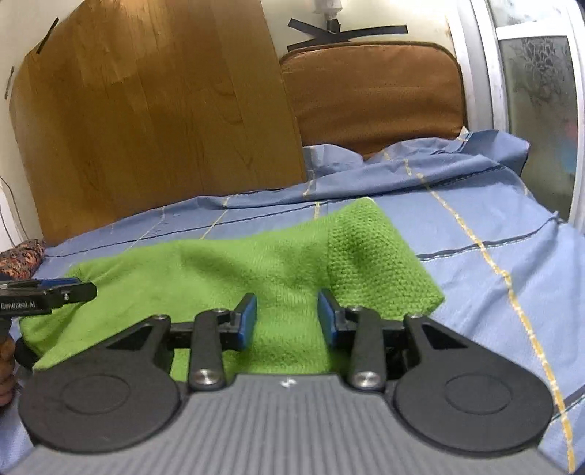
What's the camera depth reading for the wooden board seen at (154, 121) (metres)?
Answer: 0.419 m.
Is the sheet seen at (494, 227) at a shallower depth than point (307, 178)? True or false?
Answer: True.
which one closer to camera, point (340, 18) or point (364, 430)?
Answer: Point (364, 430).
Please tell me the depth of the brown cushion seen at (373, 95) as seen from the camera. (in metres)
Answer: 0.365 m.
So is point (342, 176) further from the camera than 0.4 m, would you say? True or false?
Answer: False.
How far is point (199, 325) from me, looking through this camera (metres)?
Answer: 0.083 m.
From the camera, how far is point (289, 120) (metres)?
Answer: 0.390 m.
